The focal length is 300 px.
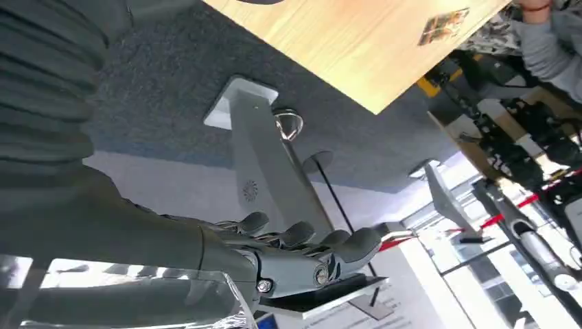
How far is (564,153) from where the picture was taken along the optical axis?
141.0 centimetres

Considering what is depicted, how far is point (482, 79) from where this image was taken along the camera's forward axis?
98.7cm

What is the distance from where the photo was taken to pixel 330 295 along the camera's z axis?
966mm

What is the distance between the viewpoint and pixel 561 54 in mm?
751

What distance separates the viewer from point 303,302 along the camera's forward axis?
90.1cm

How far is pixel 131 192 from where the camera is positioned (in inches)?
73.21
